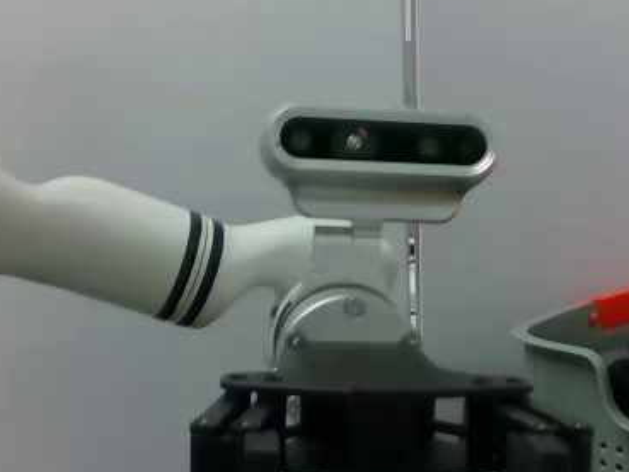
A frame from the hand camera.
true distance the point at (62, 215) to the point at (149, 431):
14 inches
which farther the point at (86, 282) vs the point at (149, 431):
the point at (149, 431)
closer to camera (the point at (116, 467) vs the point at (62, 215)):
the point at (62, 215)
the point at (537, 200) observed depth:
29 inches
